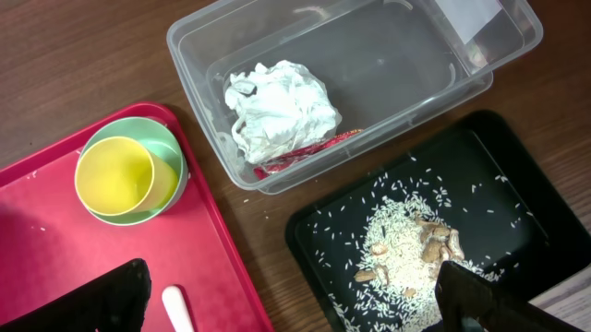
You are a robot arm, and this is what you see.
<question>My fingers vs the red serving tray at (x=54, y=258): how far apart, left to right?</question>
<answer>Roughly 29 cm to the left.</answer>
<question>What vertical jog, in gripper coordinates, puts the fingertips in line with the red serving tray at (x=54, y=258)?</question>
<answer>Move 18 cm down.</answer>
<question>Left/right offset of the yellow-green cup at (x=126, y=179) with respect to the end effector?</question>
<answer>Looks like 18 cm to the left.</answer>
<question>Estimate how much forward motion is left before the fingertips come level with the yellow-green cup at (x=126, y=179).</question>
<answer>Around 22 cm to go.</answer>
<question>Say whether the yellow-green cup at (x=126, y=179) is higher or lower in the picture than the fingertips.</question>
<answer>In the picture, the yellow-green cup at (x=126, y=179) appears higher than the fingertips.</answer>
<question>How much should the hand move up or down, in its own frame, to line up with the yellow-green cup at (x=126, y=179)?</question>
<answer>It's 8 cm down in the gripper's frame.</answer>
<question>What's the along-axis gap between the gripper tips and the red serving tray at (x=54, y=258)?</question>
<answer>Approximately 20 cm.</answer>
